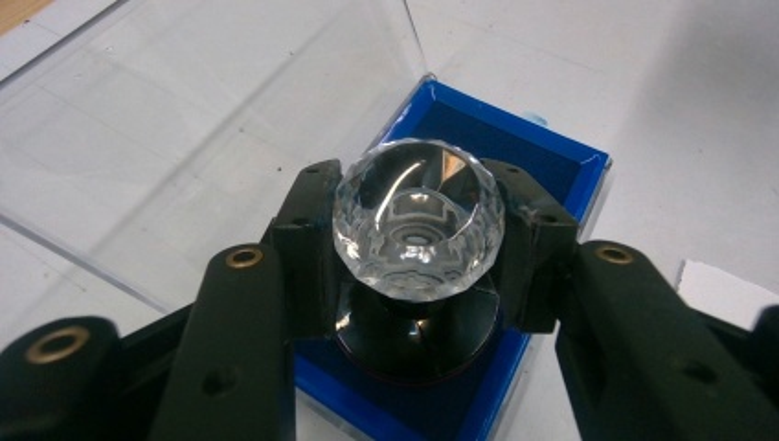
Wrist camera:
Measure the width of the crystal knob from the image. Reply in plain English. It measures about 1.5 inches.
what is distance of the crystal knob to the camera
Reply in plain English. The depth is 3.4 inches.
